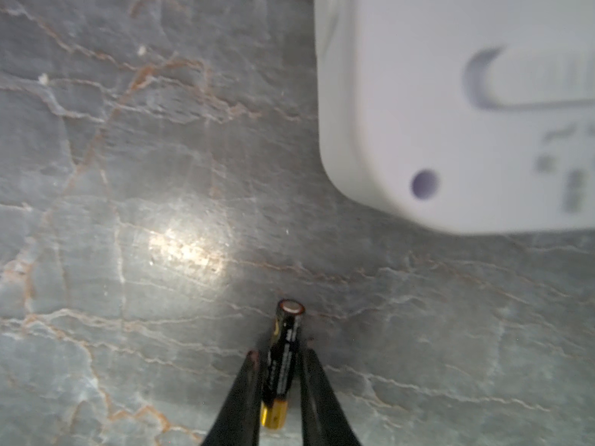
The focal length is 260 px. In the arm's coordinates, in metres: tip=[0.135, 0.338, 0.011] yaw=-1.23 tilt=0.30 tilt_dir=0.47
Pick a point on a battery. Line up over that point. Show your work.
Battery: pixel (283, 364)
Going straight down, the gripper lands at: (280, 367)
Offset right in the picture ≈ 0.000 m
Offset up in the picture ≈ 0.004 m
Picture right, in the arm's axes = (cos(yaw), sin(yaw)) = (cos(-1.23), sin(-1.23)) = (0.334, -0.942)
Picture up, in the arm's axes = (-sin(yaw), cos(yaw)) = (0.942, 0.334)
Move = offset right × picture right + offset up × picture up = 0.000 × (0.334, -0.942) + 0.004 × (0.942, 0.334) = (0.004, 0.001) m
Goal = tip + move = (0.135, 0.338) + (0.004, 0.001) = (0.139, 0.339) m
Length of the move = √(0.004² + 0.001²) = 0.004 m
Lined up to begin with (within 0.02 m)? 0.004 < 0.02, so yes
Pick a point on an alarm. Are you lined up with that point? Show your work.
Alarm: pixel (484, 130)
Going straight down, the gripper lands at: (280, 367)
Offset right in the picture ≈ 0.031 m
Offset up in the picture ≈ 0.072 m
Picture right, in the arm's axes = (cos(yaw), sin(yaw)) = (cos(-1.23), sin(-1.23)) = (0.334, -0.942)
Picture up, in the arm's axes = (-sin(yaw), cos(yaw)) = (0.942, 0.334)
Move = offset right × picture right + offset up × picture up = 0.031 × (0.334, -0.942) + 0.072 × (0.942, 0.334) = (0.078, -0.005) m
Goal = tip + move = (0.135, 0.338) + (0.078, -0.005) = (0.213, 0.333) m
Length of the move = √(0.078² + (-0.005)²) = 0.078 m
Lined up (within 0.02 m)? 0.078 ≥ 0.02, so no
